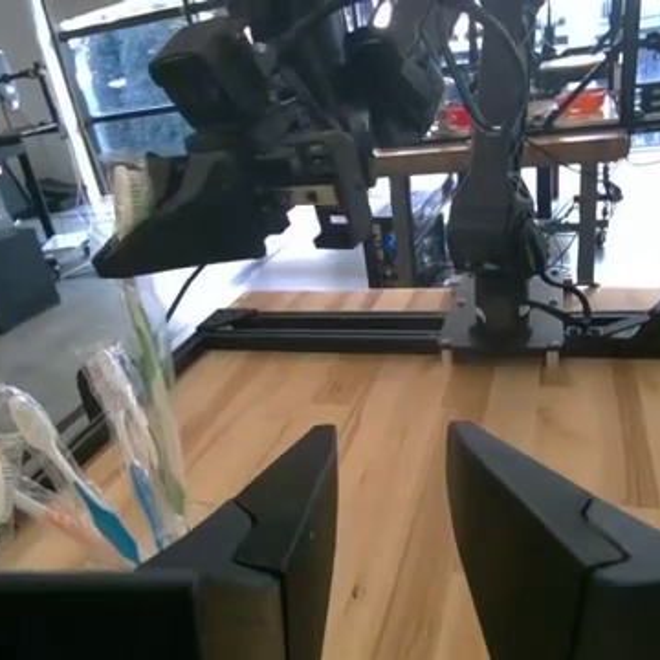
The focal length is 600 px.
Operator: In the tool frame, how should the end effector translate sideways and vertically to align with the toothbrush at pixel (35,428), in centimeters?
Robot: left: 16.4 centimetres / down: 8.9 centimetres
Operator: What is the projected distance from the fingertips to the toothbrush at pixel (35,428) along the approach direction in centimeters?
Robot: 16.5 centimetres
